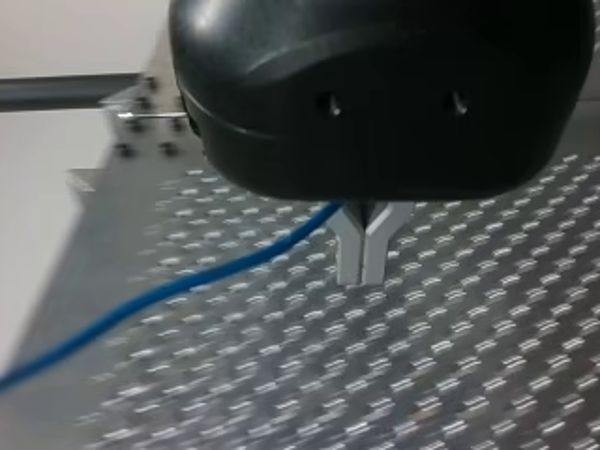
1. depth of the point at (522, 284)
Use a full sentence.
From the viewpoint of this photo, the point at (522, 284) is 11.2 inches away.
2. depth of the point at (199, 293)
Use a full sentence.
From the viewpoint of this photo, the point at (199, 293) is 11.6 inches away.
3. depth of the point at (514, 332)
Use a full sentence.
From the viewpoint of this photo, the point at (514, 332) is 10.4 inches away.
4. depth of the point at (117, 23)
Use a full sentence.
From the viewpoint of this photo, the point at (117, 23) is 62.7 inches away.
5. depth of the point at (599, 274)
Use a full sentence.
From the viewpoint of this photo, the point at (599, 274) is 11.3 inches away.
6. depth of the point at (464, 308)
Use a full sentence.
From the viewpoint of this photo, the point at (464, 308) is 10.9 inches away.
